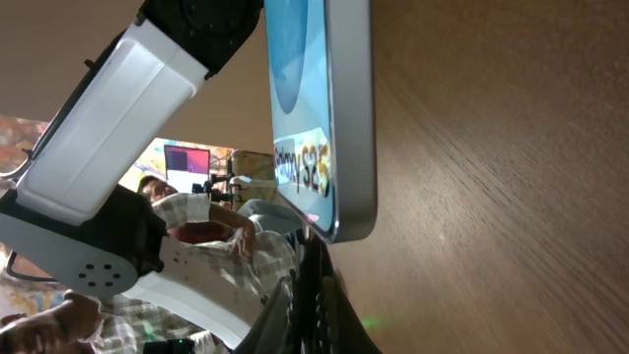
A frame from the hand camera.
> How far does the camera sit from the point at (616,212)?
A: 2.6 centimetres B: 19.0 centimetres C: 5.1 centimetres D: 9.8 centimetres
B
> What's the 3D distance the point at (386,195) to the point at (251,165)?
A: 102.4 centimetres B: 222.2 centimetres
B
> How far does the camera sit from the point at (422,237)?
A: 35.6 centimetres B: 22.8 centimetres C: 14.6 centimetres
A
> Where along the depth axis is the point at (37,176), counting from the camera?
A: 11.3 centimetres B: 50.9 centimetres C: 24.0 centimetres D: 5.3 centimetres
C
